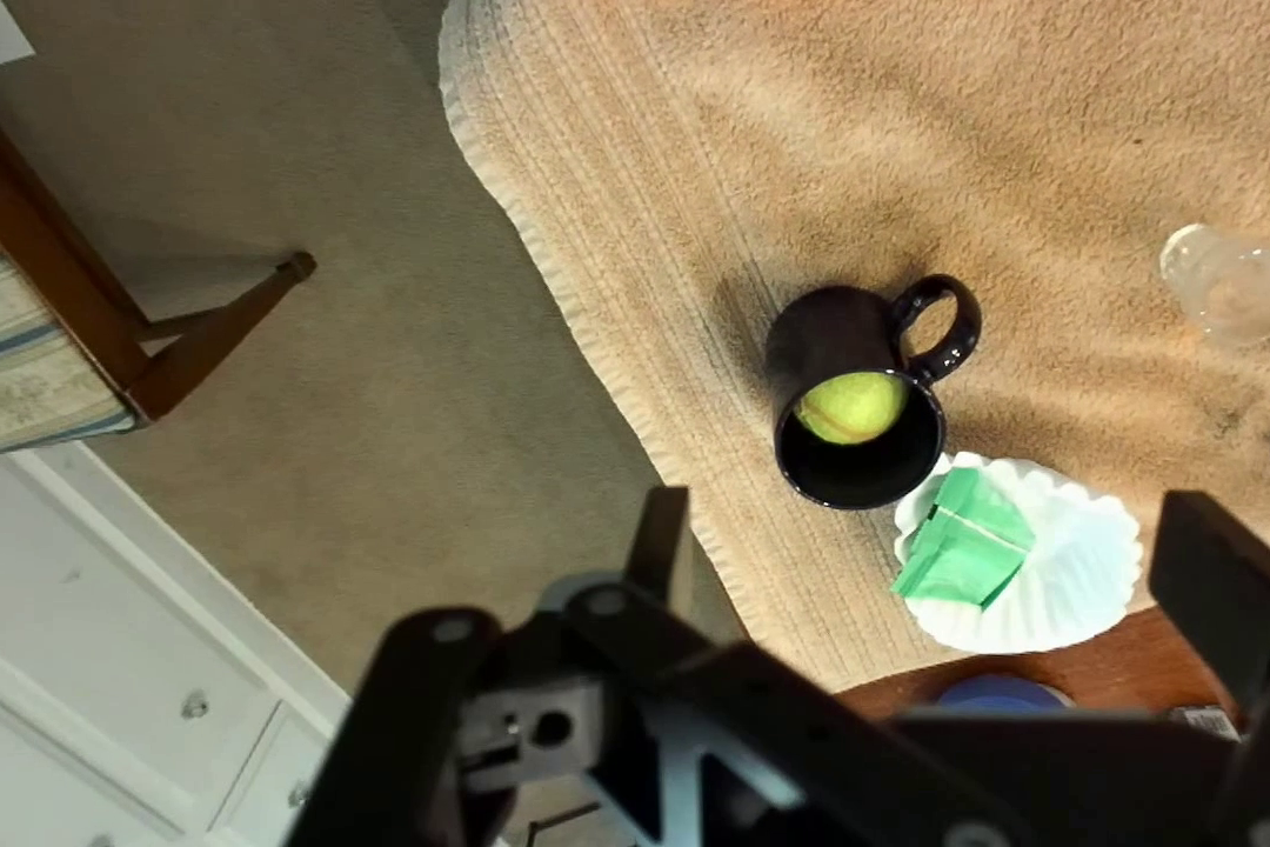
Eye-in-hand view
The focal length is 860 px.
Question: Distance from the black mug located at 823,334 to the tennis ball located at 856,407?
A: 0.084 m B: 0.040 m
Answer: B: 0.040 m

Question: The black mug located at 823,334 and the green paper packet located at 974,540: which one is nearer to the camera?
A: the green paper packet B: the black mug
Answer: B: the black mug

